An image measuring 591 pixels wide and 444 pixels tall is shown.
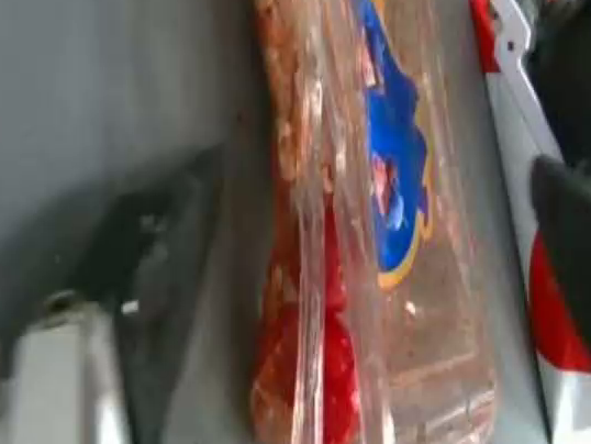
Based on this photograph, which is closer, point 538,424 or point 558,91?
point 558,91

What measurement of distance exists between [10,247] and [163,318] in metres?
0.03

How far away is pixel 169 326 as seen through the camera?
10.6cm

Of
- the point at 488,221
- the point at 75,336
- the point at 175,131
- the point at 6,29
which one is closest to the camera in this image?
the point at 75,336

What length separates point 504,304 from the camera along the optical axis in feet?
1.09

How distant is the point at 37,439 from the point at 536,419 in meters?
0.34

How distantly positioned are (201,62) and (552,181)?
0.09 metres

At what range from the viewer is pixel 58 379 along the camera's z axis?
0.08m

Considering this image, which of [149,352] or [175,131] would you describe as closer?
[149,352]

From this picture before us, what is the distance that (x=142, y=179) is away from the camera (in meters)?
0.12

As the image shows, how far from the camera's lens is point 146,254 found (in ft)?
0.33

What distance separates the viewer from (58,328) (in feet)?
0.28

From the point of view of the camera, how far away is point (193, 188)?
0.12m

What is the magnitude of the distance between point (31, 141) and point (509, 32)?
0.13m

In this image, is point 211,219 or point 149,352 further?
point 211,219

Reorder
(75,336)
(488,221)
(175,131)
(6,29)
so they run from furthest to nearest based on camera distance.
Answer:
(488,221)
(175,131)
(6,29)
(75,336)

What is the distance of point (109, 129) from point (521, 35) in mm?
121

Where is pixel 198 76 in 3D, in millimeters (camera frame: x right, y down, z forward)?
(-26, -30, 146)

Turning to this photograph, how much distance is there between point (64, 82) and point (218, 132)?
4.4 cm

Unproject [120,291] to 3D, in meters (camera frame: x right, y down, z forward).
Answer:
(-0.029, 0.009, 0.093)

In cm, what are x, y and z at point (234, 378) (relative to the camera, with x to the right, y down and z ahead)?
(-1.5, 2.9, 13.6)

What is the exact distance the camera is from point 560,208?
0.391ft

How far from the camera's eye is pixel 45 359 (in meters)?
0.08
